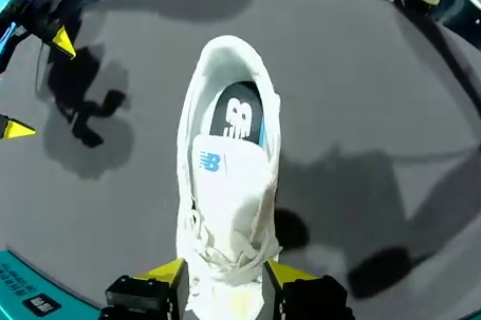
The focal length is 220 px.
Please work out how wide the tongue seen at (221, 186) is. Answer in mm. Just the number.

54

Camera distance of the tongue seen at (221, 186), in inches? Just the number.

7.1

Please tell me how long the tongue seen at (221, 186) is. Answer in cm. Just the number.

9.9

